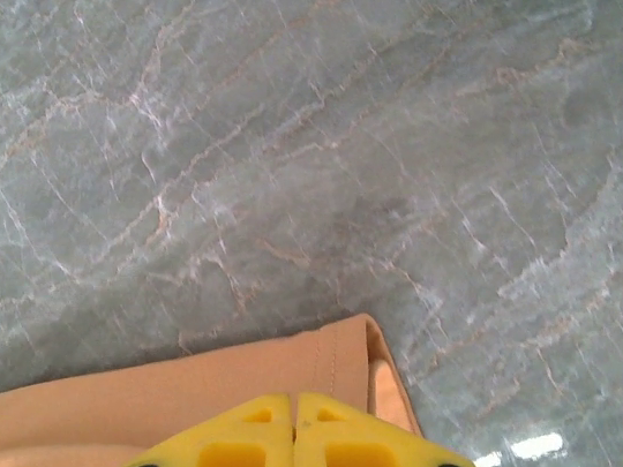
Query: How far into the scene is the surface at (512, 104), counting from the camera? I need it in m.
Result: 0.170 meters
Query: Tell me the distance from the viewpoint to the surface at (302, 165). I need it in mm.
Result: 179 millimeters
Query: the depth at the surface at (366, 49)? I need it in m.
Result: 0.176 meters
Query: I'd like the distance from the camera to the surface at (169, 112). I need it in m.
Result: 0.186 meters
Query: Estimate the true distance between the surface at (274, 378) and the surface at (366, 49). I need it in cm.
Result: 13.3 centimeters
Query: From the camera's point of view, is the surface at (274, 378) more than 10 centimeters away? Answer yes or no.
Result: yes
